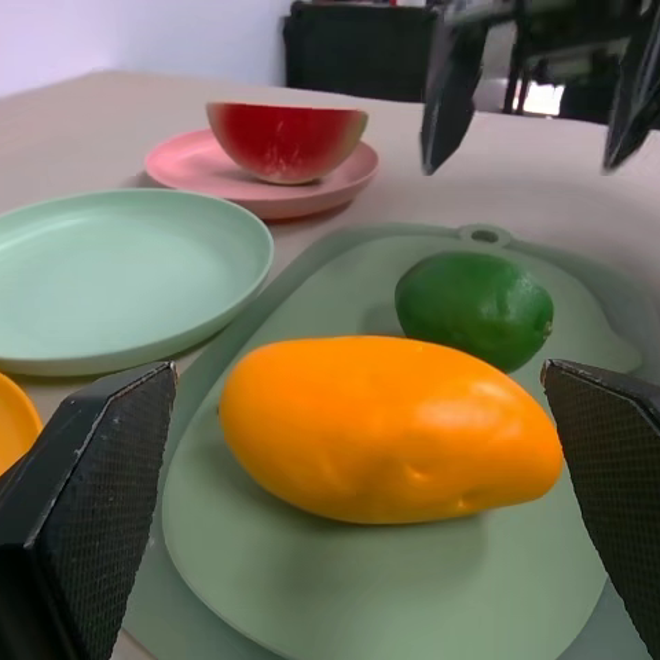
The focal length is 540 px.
distance from the watermelon wedge @ 286,145 to the tray @ 161,597 in millimeters? -> 309 millimeters.
What's the physical length of the watermelon wedge in millimeters? -> 103 millimeters.
